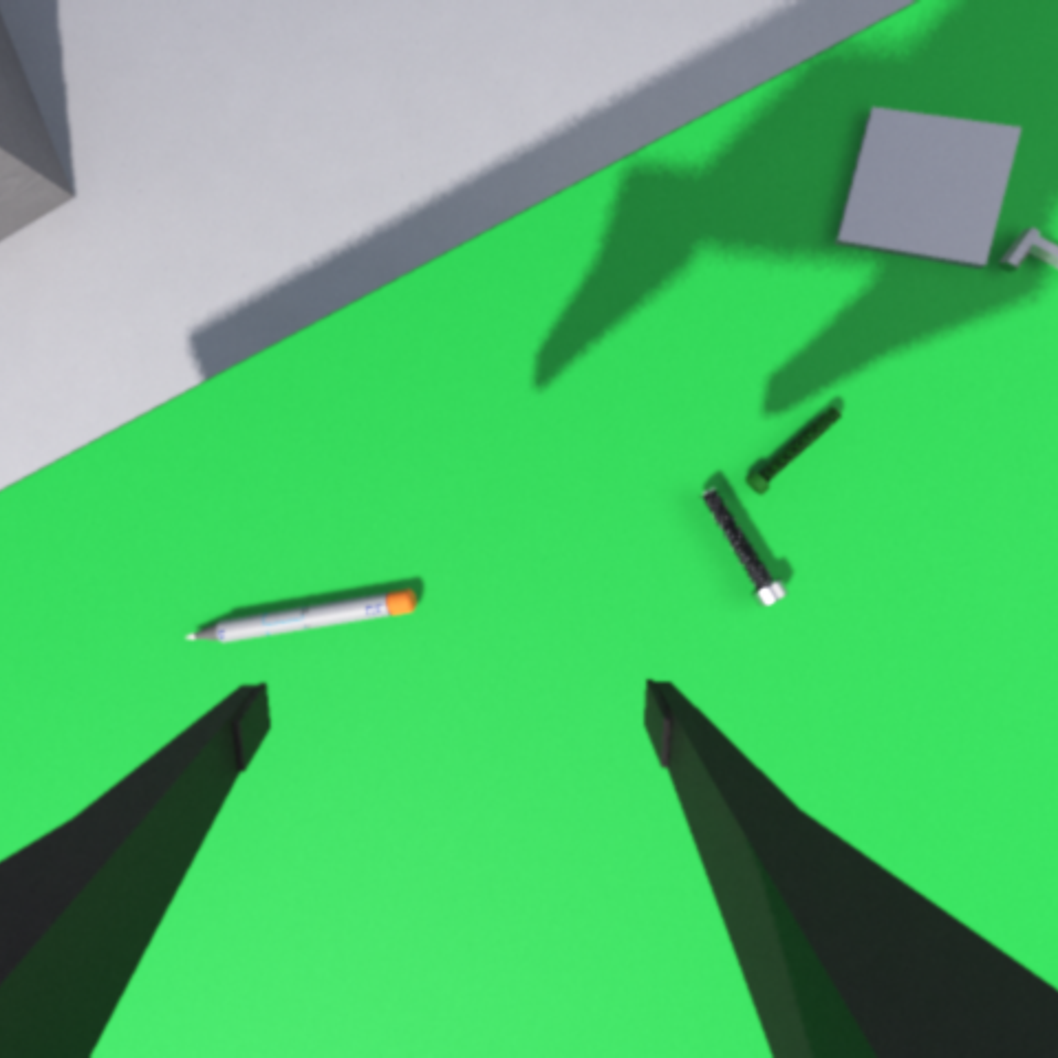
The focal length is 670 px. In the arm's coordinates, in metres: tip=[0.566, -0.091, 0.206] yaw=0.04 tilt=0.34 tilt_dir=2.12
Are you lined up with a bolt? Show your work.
Bolt: at (746, 554)
Spot straight below the gripper: (524, 639)
Offset right in the picture ~ 0.084 m
Offset up in the picture ~ 0.034 m
Picture right, in the arm's axes = (cos(yaw), sin(yaw)) = (cos(0.04), sin(0.04)) = (0.999, 0.040)
Picture up, in the arm's axes = (-sin(yaw), cos(yaw)) = (-0.040, 0.999)
Move = offset right * picture right + offset up * picture up = 0.084 * (0.999, 0.040) + 0.034 * (-0.040, 0.999) = (0.083, 0.037) m
New position = tip + move = (0.566, -0.091) + (0.083, 0.037) = (0.649, -0.054) m
Length of the move = sqrt(0.083**2 + 0.037**2) = 0.091 m
Lined up (within 0.02 m)? 0.091 >= 0.02, so no
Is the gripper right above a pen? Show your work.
Pen: at (309, 616)
Spot straight below the gripper: (524, 639)
Offset right in the picture ~ -0.089 m
Offset up in the picture ~ 0.010 m
Picture right, in the arm's axes = (cos(yaw), sin(yaw)) = (cos(0.04), sin(0.04)) = (0.999, 0.040)
Picture up, in the arm's axes = (-sin(yaw), cos(yaw)) = (-0.040, 0.999)
Move = offset right * picture right + offset up * picture up = -0.089 * (0.999, 0.040) + 0.010 * (-0.040, 0.999) = (-0.089, 0.006) m
New position = tip + move = (0.566, -0.091) + (-0.089, 0.006) = (0.477, -0.085) m
Length of the move = sqrt((-0.089)**2 + 0.006**2) = 0.089 m
Lined up (within 0.02 m)? 0.089 >= 0.02, so no
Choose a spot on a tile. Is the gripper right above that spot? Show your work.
Tile: at (929, 186)
Spot straight below the gripper: (524, 639)
Offset right in the picture ~ 0.154 m
Offset up in the picture ~ 0.169 m
Picture right, in the arm's axes = (cos(yaw), sin(yaw)) = (cos(0.04), sin(0.04)) = (0.999, 0.040)
Picture up, in the arm's axes = (-sin(yaw), cos(yaw)) = (-0.040, 0.999)
Move = offset right * picture right + offset up * picture up = 0.154 * (0.999, 0.040) + 0.169 * (-0.040, 0.999) = (0.147, 0.175) m
New position = tip + move = (0.566, -0.091) + (0.147, 0.175) = (0.713, 0.084) m
Length of the move = sqrt(0.147**2 + 0.175**2) = 0.229 m
Lined up (within 0.02 m)? 0.229 >= 0.02, so no
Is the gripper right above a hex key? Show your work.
Hex key: at (1054, 258)
Spot straight below the gripper: (524, 639)
Offset right in the picture ~ 0.194 m
Offset up in the picture ~ 0.138 m
Picture right, in the arm's axes = (cos(yaw), sin(yaw)) = (cos(0.04), sin(0.04)) = (0.999, 0.040)
Picture up, in the arm's axes = (-sin(yaw), cos(yaw)) = (-0.040, 0.999)
Move = offset right * picture right + offset up * picture up = 0.194 * (0.999, 0.040) + 0.138 * (-0.040, 0.999) = (0.188, 0.146) m
New position = tip + move = (0.566, -0.091) + (0.188, 0.146) = (0.754, 0.055) m
Length of the move = sqrt(0.188**2 + 0.146**2) = 0.238 m
Lined up (within 0.02 m)? 0.238 >= 0.02, so no
